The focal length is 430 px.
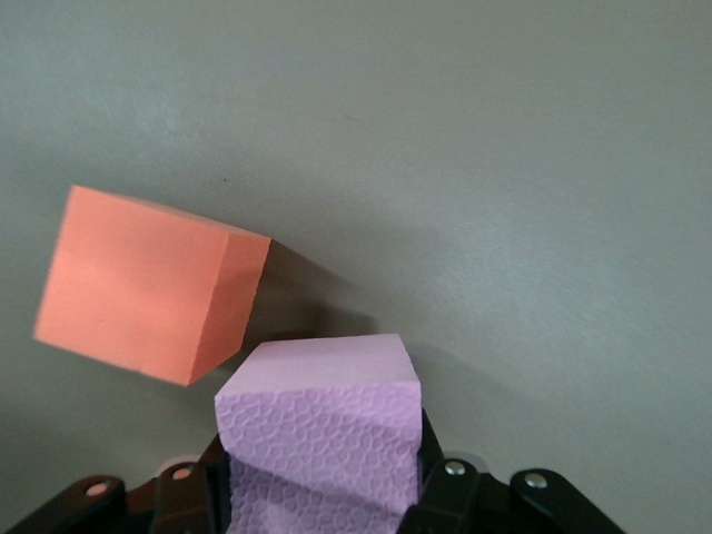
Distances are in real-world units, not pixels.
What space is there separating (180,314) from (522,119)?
0.173 metres

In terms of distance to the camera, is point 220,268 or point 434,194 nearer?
point 220,268

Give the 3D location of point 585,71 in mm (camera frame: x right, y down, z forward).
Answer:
(106, -92, 200)

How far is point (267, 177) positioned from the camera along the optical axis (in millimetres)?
212

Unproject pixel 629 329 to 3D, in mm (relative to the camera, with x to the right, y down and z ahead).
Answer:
(128, 29, 202)

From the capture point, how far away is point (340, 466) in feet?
0.438

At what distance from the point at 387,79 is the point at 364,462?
168 mm

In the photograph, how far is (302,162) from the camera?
0.690ft

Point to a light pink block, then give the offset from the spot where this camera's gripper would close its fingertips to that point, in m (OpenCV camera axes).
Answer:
(323, 428), offset (0.000, -0.010, -0.032)

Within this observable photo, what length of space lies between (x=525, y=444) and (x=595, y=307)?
0.074m

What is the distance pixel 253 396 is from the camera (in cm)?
13.0

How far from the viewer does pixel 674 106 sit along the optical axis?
0.198 meters

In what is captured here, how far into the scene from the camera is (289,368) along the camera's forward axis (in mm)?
153

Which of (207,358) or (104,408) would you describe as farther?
(104,408)

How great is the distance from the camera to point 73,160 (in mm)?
219

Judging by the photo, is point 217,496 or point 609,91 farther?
point 609,91

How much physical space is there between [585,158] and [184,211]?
196 mm

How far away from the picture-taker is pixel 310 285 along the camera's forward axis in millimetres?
212
